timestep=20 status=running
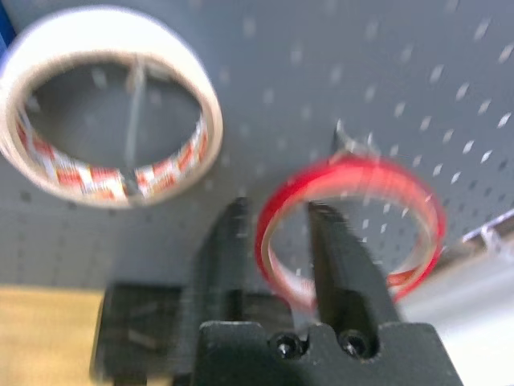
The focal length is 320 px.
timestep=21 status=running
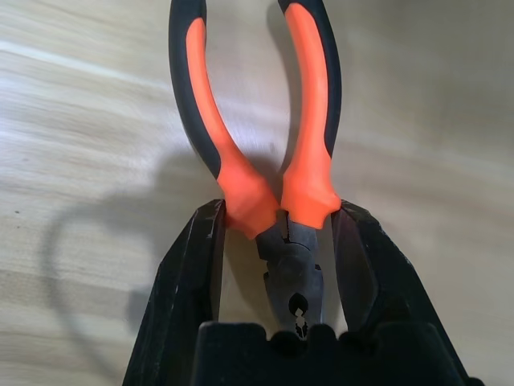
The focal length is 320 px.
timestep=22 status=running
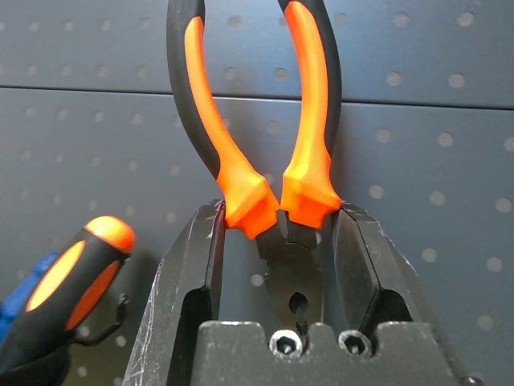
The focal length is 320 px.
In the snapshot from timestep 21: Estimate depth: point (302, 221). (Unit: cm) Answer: 11.2 cm or so.
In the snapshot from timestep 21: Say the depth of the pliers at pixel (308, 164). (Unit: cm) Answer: 10.9 cm.
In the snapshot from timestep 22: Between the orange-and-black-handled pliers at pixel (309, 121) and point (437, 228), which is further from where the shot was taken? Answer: I think point (437, 228).
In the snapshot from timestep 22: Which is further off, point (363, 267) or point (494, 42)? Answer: Point (494, 42) is the farther one.
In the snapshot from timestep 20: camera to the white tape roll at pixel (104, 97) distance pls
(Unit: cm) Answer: Around 14.5 cm.
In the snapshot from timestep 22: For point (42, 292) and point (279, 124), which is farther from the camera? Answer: I think point (279, 124).
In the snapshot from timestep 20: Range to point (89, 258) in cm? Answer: About 26.0 cm.
